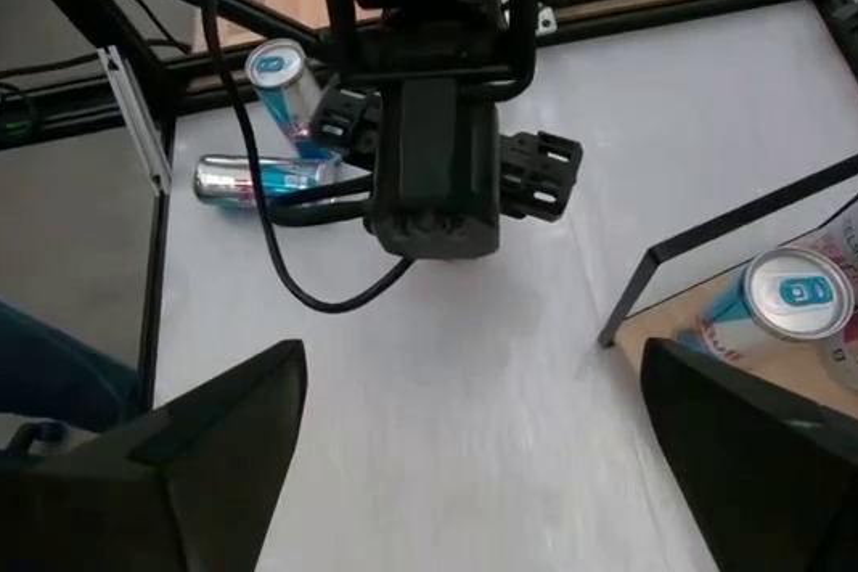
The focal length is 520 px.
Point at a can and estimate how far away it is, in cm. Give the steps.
Location: (781, 304)
Endpoints: (744, 269), (776, 348)
Size in the image = √((776 − 744)² + (348 − 269)²) = 85 px
Actual size ≈ 4.5 cm
Distance = focal length × actual size ÷ size in the image = 520 × 4.5 ÷ 85 = 27.5 cm
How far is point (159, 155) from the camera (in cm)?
56.6
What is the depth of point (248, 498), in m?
0.08
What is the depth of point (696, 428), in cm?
8.9
